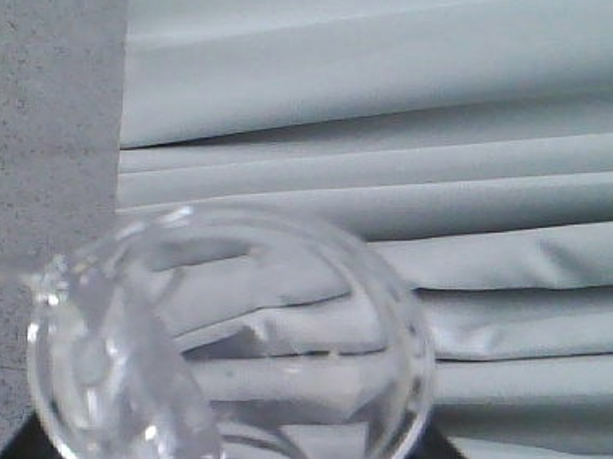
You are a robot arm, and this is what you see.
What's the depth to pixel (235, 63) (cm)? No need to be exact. 68 centimeters
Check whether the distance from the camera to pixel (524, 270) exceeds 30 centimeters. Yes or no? Yes
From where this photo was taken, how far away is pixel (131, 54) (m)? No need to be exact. 0.70 meters
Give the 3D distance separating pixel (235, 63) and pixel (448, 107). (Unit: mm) 183 millimeters
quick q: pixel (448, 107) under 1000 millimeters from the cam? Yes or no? Yes
